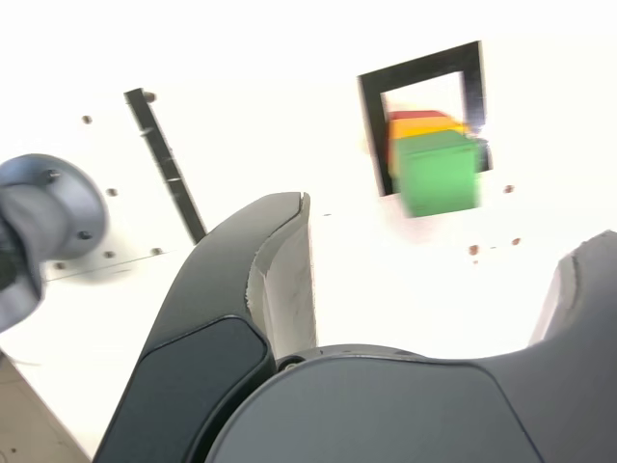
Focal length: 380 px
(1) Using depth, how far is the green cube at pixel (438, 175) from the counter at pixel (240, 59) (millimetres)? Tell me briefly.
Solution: It's about 189 millimetres.
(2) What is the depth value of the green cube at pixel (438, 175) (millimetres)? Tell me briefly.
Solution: It's 208 millimetres away.
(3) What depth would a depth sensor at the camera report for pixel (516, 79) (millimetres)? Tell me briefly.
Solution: Roughly 298 millimetres from the viewpoint.
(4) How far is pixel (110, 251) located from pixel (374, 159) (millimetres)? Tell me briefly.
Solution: approx 278 millimetres
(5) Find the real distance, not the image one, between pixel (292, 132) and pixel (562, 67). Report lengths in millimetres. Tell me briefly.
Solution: My estimate is 220 millimetres.
